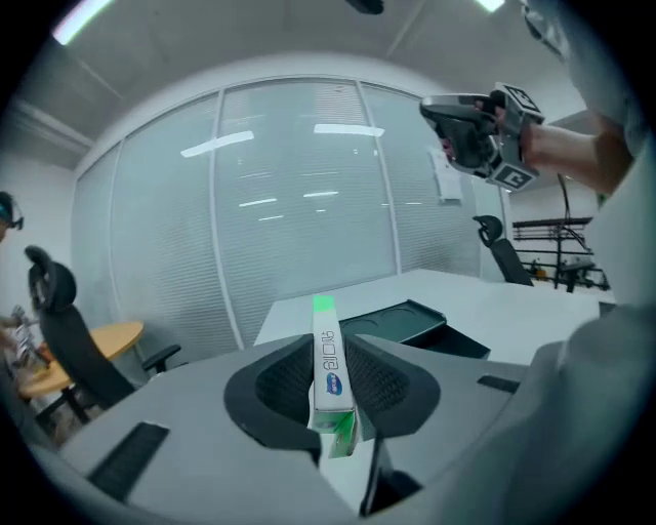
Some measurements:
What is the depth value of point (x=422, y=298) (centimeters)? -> Point (x=422, y=298) sits about 58.3 cm away.
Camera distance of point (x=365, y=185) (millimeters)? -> Around 1018 mm.
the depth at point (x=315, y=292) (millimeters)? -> 982 mm or so.
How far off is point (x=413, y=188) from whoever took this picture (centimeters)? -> Depth: 111.0 cm.
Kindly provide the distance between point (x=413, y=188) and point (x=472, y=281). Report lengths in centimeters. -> roughly 86.1 cm
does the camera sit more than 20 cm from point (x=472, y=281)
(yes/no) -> yes
